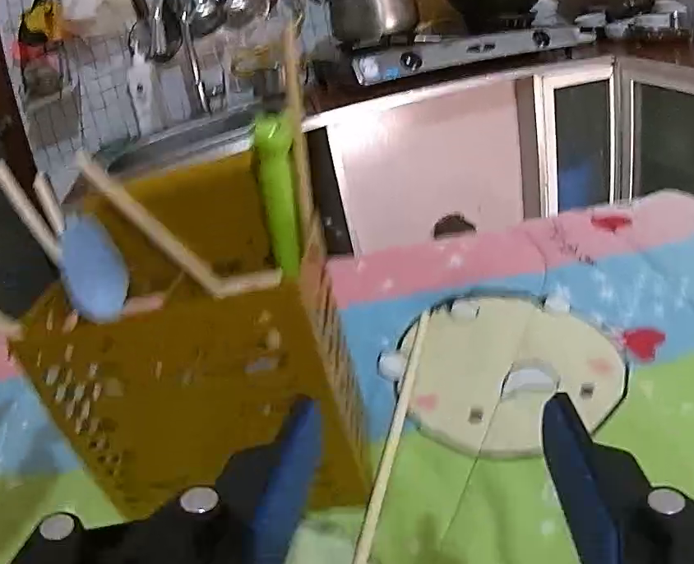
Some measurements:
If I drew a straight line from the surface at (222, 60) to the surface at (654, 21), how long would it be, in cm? About 143.8 centimeters apart.
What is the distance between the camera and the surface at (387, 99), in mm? I'd say 1088 millimeters.
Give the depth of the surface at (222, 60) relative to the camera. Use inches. Close to 55.3 inches.
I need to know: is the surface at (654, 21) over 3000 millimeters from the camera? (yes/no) No
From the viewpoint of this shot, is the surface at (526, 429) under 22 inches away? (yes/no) Yes
